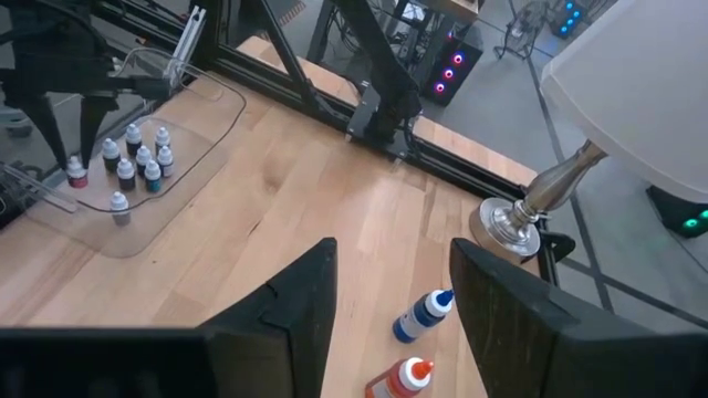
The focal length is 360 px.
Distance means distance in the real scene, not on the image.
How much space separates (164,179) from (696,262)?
3.523 meters

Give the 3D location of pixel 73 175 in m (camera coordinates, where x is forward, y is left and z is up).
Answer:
(0.372, 0.293, 0.023)

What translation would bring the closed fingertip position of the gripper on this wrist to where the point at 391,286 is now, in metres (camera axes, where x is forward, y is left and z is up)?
(0.404, -0.043, -0.110)

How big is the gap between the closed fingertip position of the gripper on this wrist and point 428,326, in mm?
352

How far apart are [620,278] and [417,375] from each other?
2405mm

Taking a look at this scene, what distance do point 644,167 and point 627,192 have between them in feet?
10.649

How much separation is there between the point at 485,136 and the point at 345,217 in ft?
7.805

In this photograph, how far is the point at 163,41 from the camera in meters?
0.664

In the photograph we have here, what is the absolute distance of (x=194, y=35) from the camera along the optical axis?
610mm

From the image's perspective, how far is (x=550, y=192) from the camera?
55.7 cm

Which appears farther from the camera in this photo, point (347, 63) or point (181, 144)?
point (347, 63)

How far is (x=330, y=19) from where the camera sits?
1981 mm

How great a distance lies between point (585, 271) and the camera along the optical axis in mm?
2072

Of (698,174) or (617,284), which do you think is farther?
(617,284)

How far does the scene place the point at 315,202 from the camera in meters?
0.563

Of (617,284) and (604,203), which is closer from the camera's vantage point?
(617,284)

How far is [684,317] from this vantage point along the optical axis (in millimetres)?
2125

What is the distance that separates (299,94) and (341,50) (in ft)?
6.435

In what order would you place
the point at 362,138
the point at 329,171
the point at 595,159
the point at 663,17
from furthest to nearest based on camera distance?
1. the point at 362,138
2. the point at 329,171
3. the point at 595,159
4. the point at 663,17

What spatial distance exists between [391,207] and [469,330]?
0.528 meters

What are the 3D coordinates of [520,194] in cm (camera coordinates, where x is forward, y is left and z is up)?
(75.0, -35.0, 0.6)

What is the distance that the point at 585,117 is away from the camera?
1.319 feet

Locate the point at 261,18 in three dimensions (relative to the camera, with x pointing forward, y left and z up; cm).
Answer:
(60.0, 15.4, 30.0)

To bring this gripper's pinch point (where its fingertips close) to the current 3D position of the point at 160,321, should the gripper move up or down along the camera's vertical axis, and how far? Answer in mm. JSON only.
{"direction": "down", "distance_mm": 114}

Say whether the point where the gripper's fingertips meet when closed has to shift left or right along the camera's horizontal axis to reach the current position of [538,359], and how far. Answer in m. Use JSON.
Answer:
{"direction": "right", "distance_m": 0.021}

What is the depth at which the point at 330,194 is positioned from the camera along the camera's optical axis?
0.587m

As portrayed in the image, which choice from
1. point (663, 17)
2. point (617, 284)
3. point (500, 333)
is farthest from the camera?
point (617, 284)
